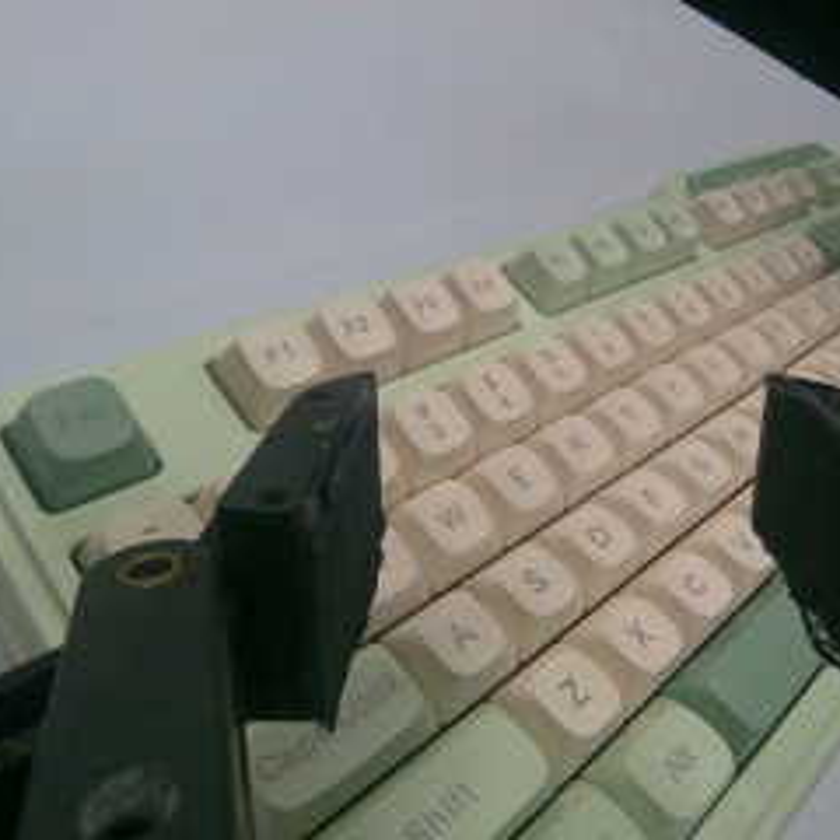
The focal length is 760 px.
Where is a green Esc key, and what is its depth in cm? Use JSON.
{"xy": [78, 446], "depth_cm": 12.2}
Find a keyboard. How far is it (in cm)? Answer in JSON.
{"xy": [593, 694], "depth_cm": 12.6}
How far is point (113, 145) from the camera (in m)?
0.24
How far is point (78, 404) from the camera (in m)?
0.13
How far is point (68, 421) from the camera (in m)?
0.12
